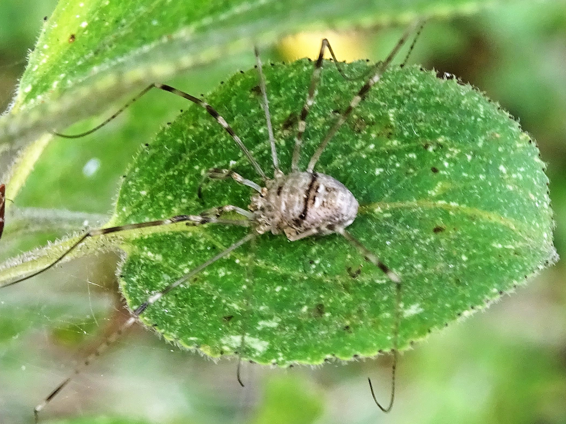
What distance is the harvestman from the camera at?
2in
